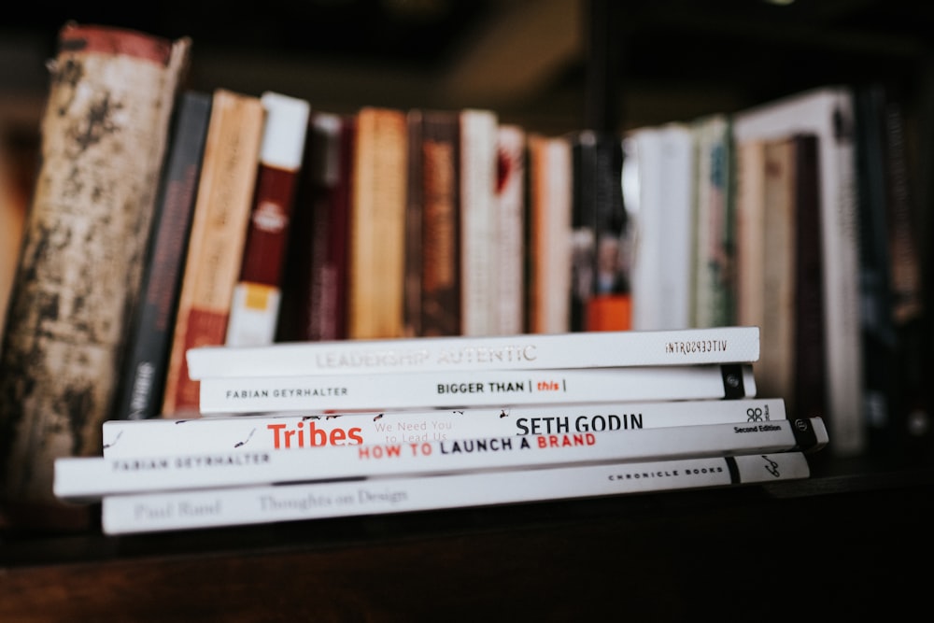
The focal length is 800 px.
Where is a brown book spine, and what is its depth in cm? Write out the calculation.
Location: (215, 237)
Opposite edges: (181, 411), (243, 94)
Size in pixels = √((243 - 181)² + (411 - 94)²) = 323 px
True size ≈ 18.0 cm
Distance from the camera = focal length × true size / size in pixels = 800 × 18.0 / 323 = 44.6 cm
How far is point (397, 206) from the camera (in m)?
0.52
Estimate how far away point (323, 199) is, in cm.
51.8
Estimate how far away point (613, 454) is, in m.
0.34
